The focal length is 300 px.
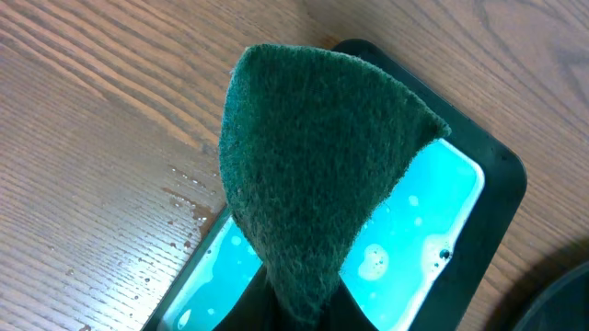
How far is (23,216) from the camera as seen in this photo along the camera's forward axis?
0.204 metres

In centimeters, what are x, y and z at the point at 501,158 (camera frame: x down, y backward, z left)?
(-0.6, -23.8, -16.4)

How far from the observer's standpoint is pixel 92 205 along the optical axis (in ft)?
0.697

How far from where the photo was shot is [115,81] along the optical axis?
22.0cm

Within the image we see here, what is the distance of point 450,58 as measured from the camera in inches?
10.73

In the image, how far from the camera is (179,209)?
0.223m

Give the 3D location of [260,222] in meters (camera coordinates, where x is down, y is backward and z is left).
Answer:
(0.014, -0.073, 0.009)

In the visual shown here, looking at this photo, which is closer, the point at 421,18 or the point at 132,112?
the point at 132,112

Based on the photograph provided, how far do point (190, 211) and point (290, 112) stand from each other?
0.565 ft

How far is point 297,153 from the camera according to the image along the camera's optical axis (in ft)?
0.248

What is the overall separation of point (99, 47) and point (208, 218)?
15.0 cm

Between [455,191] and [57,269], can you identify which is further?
[455,191]

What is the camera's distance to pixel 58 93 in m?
0.212

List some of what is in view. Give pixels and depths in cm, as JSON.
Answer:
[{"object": "dark green sponge", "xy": [313, 175], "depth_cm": 7.4}]

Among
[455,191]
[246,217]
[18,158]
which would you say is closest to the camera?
[246,217]

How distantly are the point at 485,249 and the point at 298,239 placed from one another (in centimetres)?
21.8

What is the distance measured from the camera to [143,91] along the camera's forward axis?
22.3 cm

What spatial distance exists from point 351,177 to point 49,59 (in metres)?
0.249
